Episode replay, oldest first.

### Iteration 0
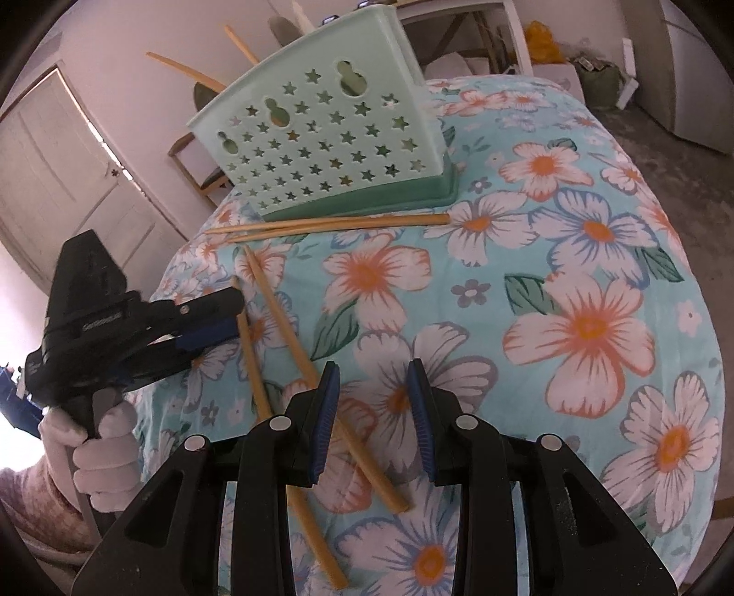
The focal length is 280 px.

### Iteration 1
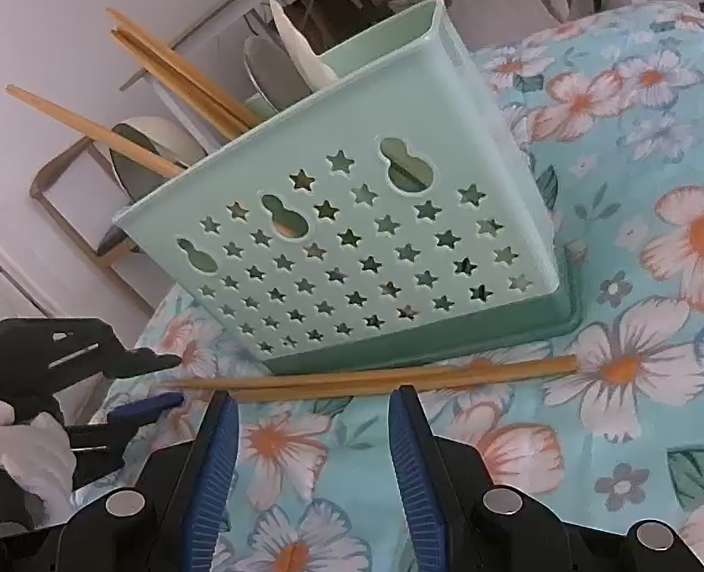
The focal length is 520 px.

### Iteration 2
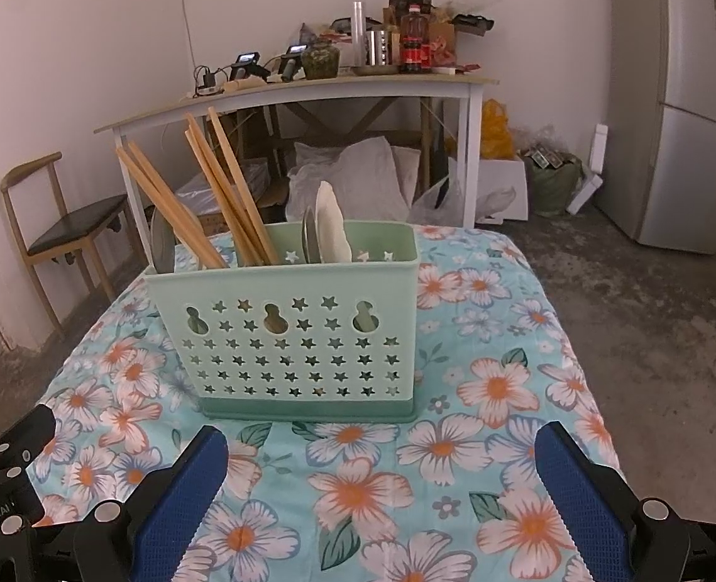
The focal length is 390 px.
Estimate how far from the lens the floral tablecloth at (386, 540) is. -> It's about 19.7 centimetres away.
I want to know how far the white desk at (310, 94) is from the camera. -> 87.2 centimetres.
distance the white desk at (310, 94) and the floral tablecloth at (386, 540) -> It's about 94.1 centimetres.
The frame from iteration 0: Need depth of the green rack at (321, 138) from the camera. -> Around 16.0 centimetres.
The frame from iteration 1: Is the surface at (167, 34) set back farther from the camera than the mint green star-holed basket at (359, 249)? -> Yep.
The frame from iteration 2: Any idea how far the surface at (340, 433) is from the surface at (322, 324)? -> Straight line: 9.2 centimetres.
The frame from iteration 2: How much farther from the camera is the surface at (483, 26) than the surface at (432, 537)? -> The surface at (483, 26) sits 130.2 centimetres further back.
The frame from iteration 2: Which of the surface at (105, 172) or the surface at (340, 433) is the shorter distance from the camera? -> It looks like the surface at (340, 433) is nearer.
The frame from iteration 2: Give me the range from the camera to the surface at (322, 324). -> Approximately 23.8 centimetres.
